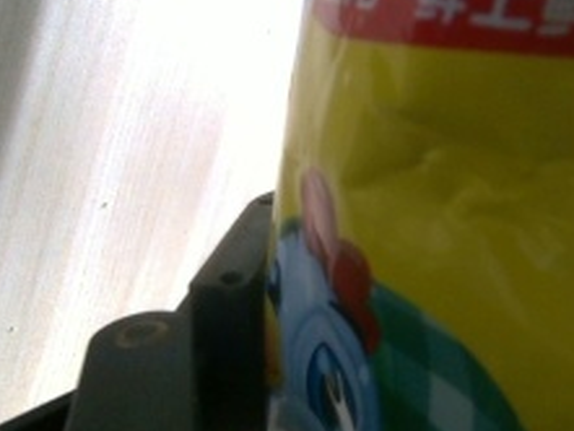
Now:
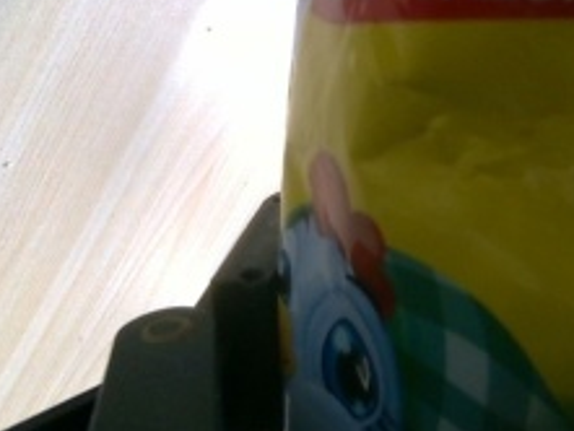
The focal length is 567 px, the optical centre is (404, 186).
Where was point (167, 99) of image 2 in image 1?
[236, 113]
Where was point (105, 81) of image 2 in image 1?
[176, 105]
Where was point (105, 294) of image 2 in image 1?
hidden
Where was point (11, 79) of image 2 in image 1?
[89, 118]
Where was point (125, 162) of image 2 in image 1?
[208, 183]
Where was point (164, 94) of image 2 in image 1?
[233, 108]
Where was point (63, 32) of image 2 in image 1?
[129, 62]
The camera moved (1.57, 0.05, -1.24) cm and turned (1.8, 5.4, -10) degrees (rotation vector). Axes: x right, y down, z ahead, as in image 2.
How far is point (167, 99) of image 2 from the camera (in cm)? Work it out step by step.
In image 1: (236, 113)
Lens distortion: small
Without the rotation = (236, 113) rotated by (-1.8, -5.4, 10) degrees = (192, 95)
Parallax in x = 192 − 167 = 25 px
Pixels from centre = 192 − 404 = -212 px
Depth = (focal length × move right − pixels from centre × move ahead) / parallax = (567 × 1.57 − (-212) × (-1.24)) / 25 = (890.19 − 262.88) / 25 = 627.31 / 25 = 25.1 cm
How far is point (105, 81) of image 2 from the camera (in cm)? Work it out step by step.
In image 1: (176, 105)
Lens distortion: small
Without the rotation = (176, 105) rotated by (-1.8, -5.4, 10) degrees = (130, 75)
Parallax in x = 130 − 105 = 25 px
Pixels from centre = 130 − 404 = -274 px
Depth = (focal length × move right − pixels from centre × move ahead) / parallax = (567 × 1.57 − (-274) × (-1.24)) / 25 = (890.19 − 339.76) / 25 = 550.43 / 25 = 22.0 cm
